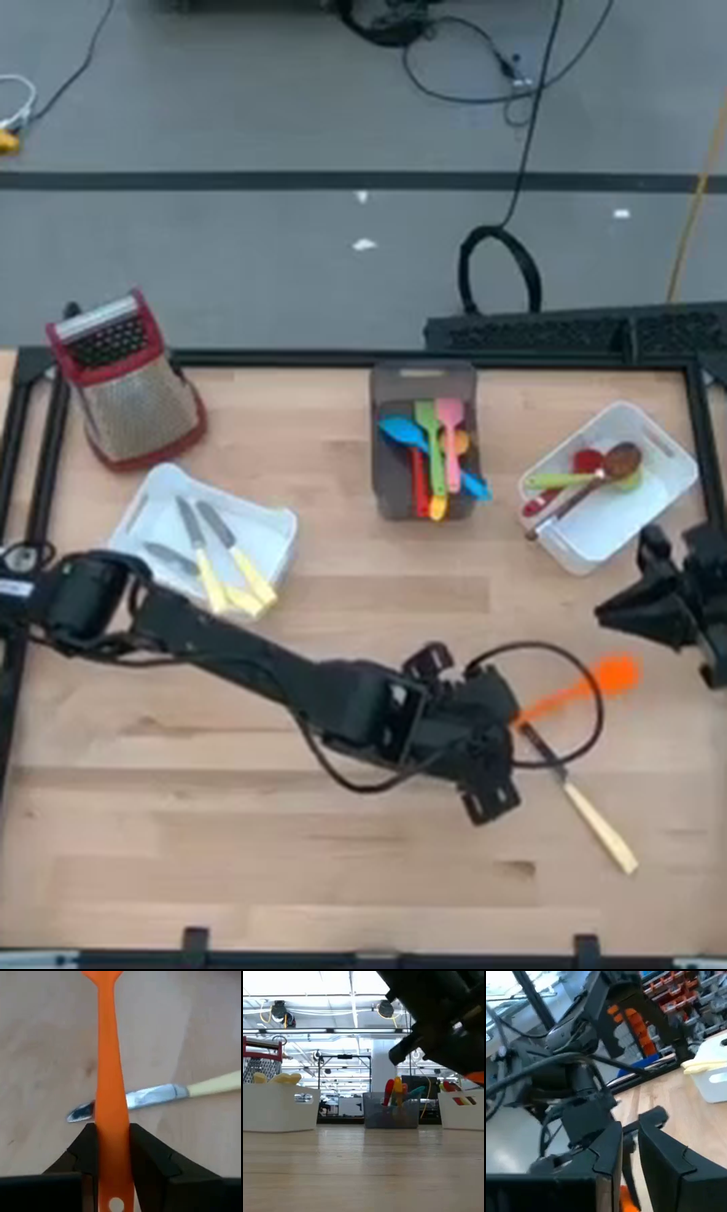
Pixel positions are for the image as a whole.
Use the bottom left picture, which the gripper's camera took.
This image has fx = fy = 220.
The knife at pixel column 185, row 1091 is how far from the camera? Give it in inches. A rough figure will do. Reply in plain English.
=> The distance from the camera to the knife at pixel column 185, row 1091 is 8 inches.
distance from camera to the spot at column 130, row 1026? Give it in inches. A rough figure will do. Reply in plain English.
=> From the viewpoint of this photo, the spot at column 130, row 1026 is 9 inches away.
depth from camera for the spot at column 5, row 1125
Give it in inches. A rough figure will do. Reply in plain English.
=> The camera is separated from the spot at column 5, row 1125 by 6 inches.
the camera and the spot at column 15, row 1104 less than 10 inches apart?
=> Yes.
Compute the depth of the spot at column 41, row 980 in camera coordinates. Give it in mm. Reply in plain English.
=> Seen from the camera, the spot at column 41, row 980 lies at a depth of 222 millimeters.
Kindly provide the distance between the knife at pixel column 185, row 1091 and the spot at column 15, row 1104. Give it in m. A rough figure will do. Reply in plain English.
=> The knife at pixel column 185, row 1091 and the spot at column 15, row 1104 are 0.15 meters apart.
